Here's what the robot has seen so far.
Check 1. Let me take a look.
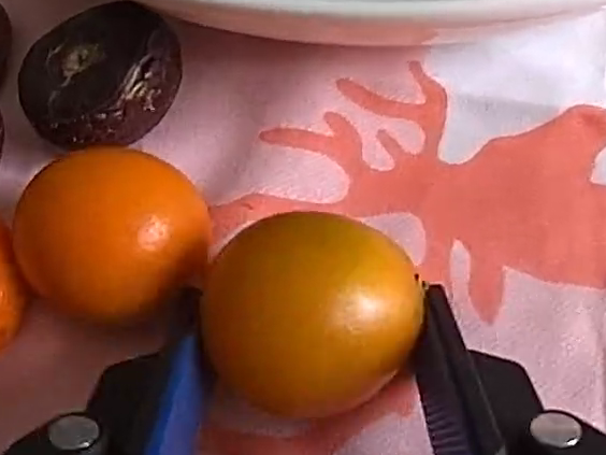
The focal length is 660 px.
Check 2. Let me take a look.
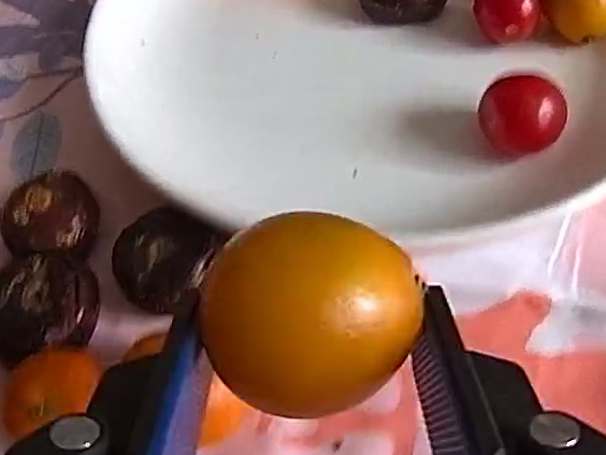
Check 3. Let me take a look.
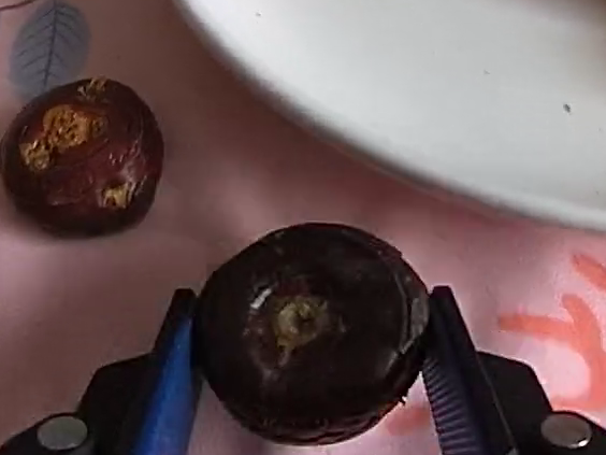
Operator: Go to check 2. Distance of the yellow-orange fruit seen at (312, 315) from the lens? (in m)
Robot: 0.101
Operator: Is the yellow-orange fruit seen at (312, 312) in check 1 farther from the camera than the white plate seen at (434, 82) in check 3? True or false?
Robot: false
